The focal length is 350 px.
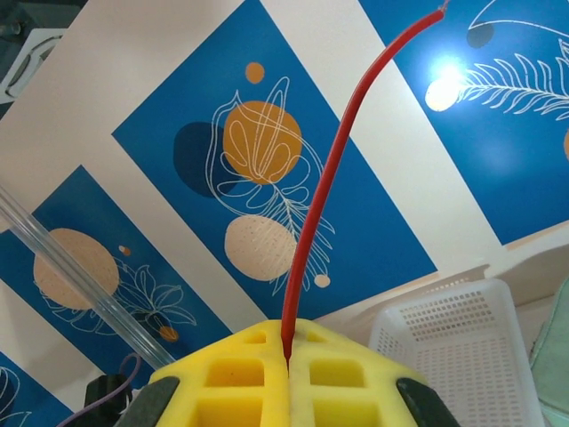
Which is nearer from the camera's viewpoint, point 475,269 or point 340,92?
point 340,92

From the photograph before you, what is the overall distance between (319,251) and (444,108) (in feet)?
1.188

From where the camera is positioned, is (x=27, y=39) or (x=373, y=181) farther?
(x=27, y=39)

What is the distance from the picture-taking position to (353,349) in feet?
0.245

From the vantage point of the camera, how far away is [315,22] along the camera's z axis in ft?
1.824

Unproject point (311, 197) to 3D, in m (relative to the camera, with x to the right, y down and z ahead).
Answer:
(0.058, -0.033, 0.698)

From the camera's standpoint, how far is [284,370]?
6.6cm

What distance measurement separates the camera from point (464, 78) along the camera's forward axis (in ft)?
1.778

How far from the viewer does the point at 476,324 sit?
665 mm

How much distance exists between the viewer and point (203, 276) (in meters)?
0.863

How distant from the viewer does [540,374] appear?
0.467 metres

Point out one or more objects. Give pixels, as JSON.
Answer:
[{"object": "red cable", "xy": [326, 177]}]

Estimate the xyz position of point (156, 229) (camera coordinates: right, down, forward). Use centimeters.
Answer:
(-30.2, 3.7, 83.0)

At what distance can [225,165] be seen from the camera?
0.710 meters

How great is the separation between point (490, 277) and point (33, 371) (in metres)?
1.010

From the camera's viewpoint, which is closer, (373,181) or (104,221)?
(373,181)

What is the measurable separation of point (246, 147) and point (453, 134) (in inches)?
14.59

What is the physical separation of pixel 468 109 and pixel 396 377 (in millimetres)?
603
